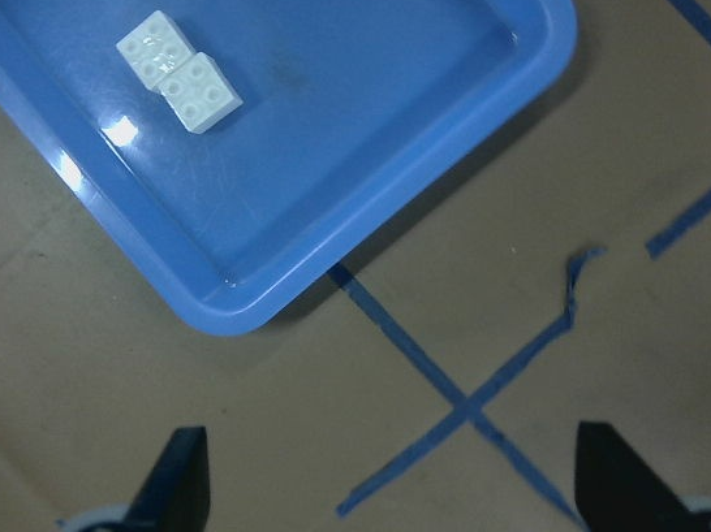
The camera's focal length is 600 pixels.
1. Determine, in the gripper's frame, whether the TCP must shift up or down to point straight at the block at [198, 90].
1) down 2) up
2
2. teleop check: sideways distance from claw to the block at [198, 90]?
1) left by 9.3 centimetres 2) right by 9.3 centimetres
1
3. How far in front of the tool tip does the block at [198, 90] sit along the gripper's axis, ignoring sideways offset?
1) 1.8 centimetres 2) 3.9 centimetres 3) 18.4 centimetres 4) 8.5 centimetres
3
